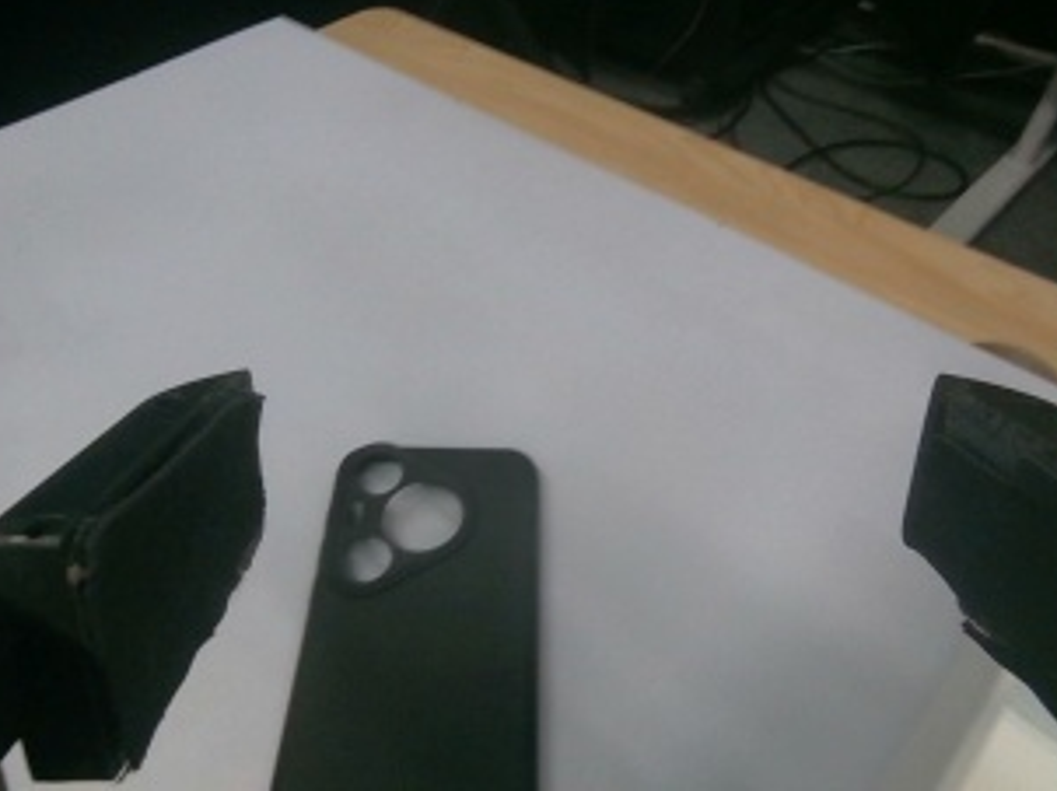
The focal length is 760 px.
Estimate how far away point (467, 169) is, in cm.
44.3
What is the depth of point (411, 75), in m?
0.559
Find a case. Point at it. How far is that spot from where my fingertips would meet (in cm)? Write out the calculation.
Where the fingertips would meet: pixel (566, 413), depth ≈ 11.2 cm
Case: pixel (411, 635), depth ≈ 24.7 cm
Ahead = object depth - fingertip depth = 24.7 - 11.2 = 13.5 cm
Right of the fingertips ≈ -4.0 cm
Down from the fingertips ≈ 8.0 cm
Total distance = √(ahead² + right² + down²) = √(13.5² + (-4.0)² + 8.0²) = 16.2 cm
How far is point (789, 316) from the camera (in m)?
0.355
